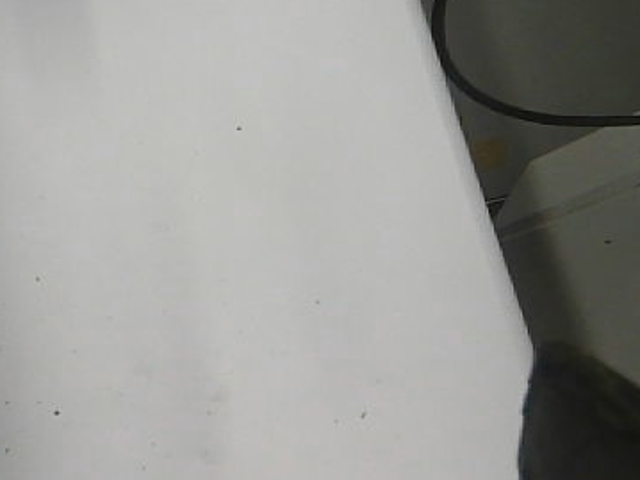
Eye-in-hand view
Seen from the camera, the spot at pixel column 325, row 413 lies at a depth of 301 mm.
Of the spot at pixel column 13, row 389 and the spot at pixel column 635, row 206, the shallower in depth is the spot at pixel column 13, row 389.
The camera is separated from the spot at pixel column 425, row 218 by 324 mm.
